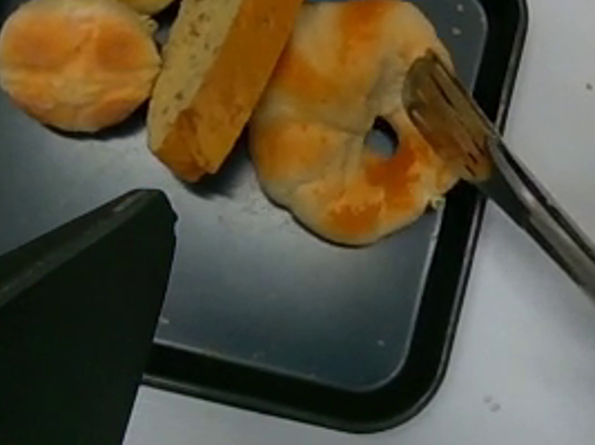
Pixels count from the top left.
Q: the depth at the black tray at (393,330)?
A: Approx. 42.2 centimeters
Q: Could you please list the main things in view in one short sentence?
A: The photo shows several baked goods on a dark tray, a metal utensil like tongs, a dark gripper part and a pale surface.
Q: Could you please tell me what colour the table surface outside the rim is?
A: White or light grey
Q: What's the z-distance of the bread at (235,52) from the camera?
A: Approx. 36.1 centimeters
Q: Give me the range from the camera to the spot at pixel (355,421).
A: Approx. 40.1 centimeters
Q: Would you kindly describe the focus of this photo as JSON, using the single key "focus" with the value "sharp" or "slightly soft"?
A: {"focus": "slightly soft"}
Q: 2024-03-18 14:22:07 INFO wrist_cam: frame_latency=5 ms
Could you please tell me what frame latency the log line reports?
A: The log line reports a frame latency of 5 ms.
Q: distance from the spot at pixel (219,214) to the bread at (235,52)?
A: Approx. 9.2 centimeters
